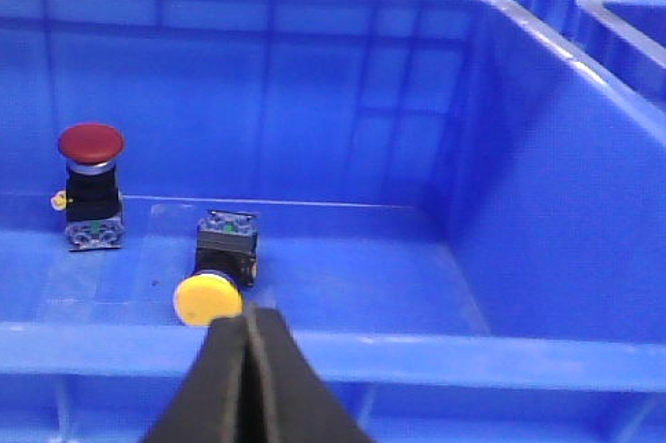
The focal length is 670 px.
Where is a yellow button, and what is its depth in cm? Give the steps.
Location: (205, 297)
Opposite edges: (175, 309), (236, 288)
Size in pixels = sqrt((236 - 175)^2 + (309 - 288)^2) = 65 px
Physical size ≈ 3.5 cm
Depth = focal length * physical size / size in pixels = 670 * 3.5 / 65 = 36.1 cm
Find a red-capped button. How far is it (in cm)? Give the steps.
Location: (87, 142)
Opposite edges: (58, 143), (123, 143)
Size in pixels = 123 - 58 = 65 px
Physical size ≈ 3.6 cm
Depth = focal length * physical size / size in pixels = 670 * 3.6 / 65 = 37.1 cm
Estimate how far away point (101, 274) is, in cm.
40.0
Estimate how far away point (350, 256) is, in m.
0.425
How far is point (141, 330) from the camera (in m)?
0.146
